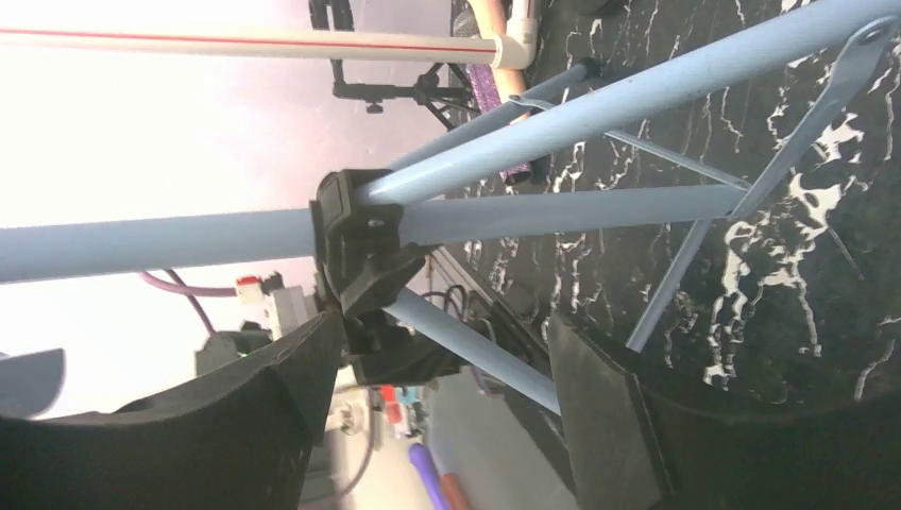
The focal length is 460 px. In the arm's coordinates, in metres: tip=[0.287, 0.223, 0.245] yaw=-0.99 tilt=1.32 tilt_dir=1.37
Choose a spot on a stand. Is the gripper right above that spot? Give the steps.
Stand: pixel (367, 227)
Spot straight below the gripper: (880, 276)
Offset right in the picture ≈ -0.030 m
Offset up in the picture ≈ 0.028 m
Picture right, in the arm's axes = (cos(yaw), sin(yaw)) = (cos(-0.99), sin(-0.99)) = (0.549, -0.836)
Picture up, in the arm's axes = (-sin(yaw), cos(yaw)) = (0.836, 0.549)
Move = offset right × picture right + offset up × picture up = -0.030 × (0.549, -0.836) + 0.028 × (0.836, 0.549) = (0.007, 0.040) m
Goal = tip + move = (0.287, 0.223) + (0.007, 0.040) = (0.294, 0.263) m
Length of the move = √(0.007² + 0.040²) = 0.041 m
Lined up (within 0.02 m)? 0.041 ≥ 0.02, so no
